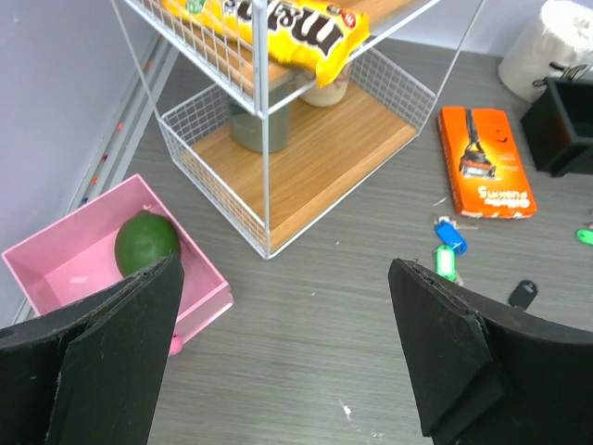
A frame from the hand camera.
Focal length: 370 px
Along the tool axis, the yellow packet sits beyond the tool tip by 15 cm.
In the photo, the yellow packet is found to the right of the gripper.
